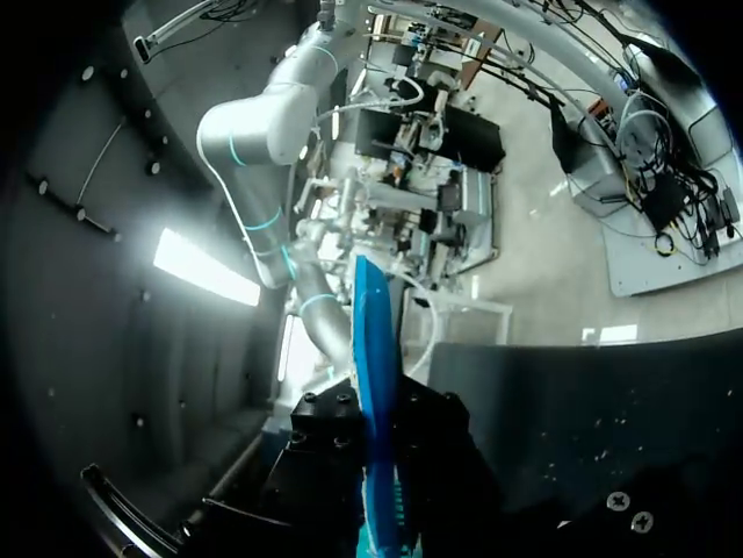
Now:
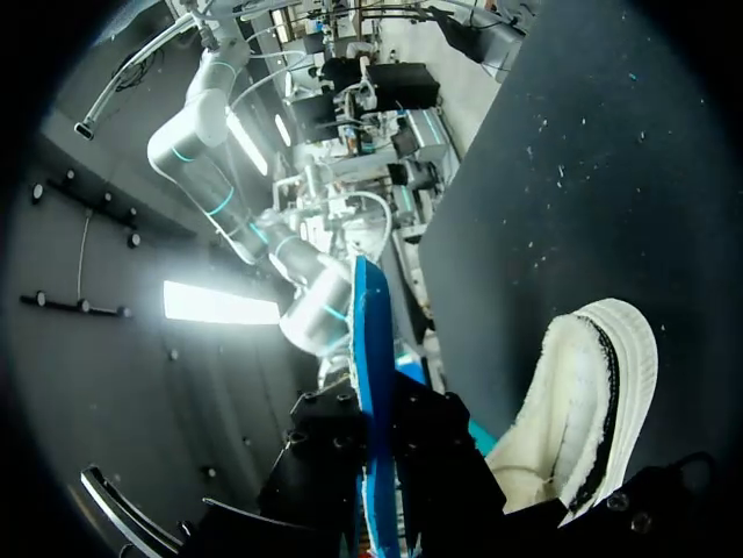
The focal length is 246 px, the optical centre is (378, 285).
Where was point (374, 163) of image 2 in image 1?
[412, 201]
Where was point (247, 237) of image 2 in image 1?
[277, 265]
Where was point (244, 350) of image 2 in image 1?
[212, 318]
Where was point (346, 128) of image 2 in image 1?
[399, 156]
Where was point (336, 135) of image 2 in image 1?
[386, 157]
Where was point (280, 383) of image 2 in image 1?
[233, 361]
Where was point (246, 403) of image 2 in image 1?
[195, 369]
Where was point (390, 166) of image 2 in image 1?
[424, 211]
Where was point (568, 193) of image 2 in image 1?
[596, 465]
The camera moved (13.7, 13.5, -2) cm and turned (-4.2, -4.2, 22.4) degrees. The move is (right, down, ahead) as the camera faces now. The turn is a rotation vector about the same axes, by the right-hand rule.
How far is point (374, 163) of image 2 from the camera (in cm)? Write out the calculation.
Match in image 1: (412, 201)
Lens distortion: too large to triangulate
Estimated depth: about 193.9 cm
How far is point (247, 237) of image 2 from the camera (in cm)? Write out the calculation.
Match in image 1: (277, 265)
Lens distortion: too large to triangulate
Estimated depth: about 58.5 cm
